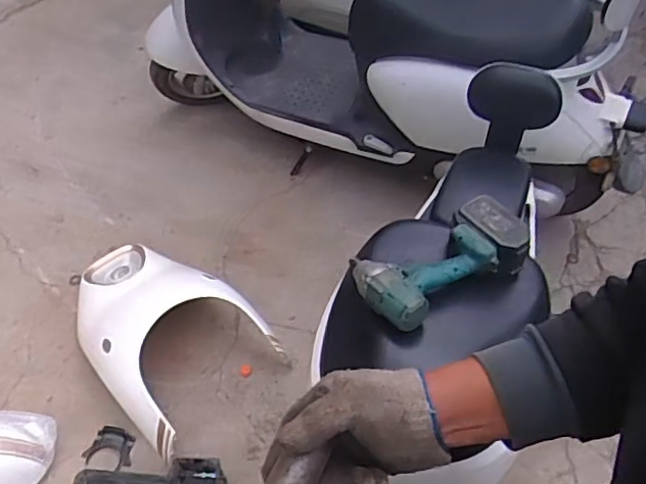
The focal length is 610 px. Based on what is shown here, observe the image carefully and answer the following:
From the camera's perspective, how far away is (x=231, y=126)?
2.513m

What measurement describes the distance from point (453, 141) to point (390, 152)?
0.856ft

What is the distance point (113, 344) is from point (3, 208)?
939mm

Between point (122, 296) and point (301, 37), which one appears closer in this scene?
point (122, 296)

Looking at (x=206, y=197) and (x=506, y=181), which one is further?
(x=206, y=197)

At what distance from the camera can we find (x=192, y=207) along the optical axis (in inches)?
83.39

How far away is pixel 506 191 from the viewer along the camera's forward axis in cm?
129.1

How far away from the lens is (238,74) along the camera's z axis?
6.927ft

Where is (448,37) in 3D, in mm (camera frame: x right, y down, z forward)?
(347, -568, 1701)

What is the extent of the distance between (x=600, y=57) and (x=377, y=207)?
0.856m

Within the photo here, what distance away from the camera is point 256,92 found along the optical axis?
2060 millimetres

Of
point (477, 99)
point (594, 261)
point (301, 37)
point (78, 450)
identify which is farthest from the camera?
point (301, 37)

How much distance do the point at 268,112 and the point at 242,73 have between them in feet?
0.584

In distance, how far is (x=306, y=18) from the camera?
8.699 feet

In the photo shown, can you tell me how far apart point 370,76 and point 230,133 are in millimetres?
895

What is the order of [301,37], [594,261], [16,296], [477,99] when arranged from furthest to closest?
1. [301,37]
2. [594,261]
3. [16,296]
4. [477,99]

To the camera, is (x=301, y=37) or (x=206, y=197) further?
(x=301, y=37)

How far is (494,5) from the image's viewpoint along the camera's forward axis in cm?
168.1

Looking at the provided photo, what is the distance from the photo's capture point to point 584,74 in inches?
60.78

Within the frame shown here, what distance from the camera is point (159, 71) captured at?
7.624ft

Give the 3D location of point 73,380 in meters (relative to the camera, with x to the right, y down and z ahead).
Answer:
(-0.670, 0.371, 1.645)

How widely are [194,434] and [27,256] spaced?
90.3cm

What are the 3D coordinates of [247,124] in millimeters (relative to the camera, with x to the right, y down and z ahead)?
(-309, -486, 2525)
